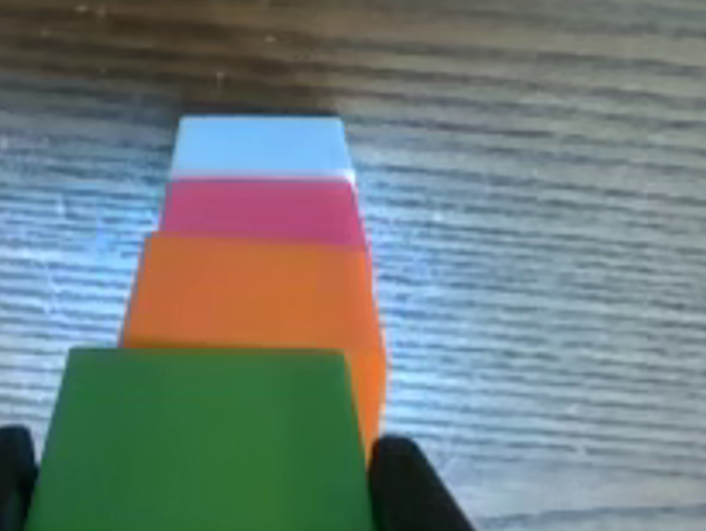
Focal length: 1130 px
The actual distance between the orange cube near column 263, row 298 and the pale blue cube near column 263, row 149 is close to 5 cm.
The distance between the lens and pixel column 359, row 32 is 17 cm.
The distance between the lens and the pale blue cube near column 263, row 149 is 16 cm.
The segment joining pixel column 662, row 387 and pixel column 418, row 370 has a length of 4 cm.
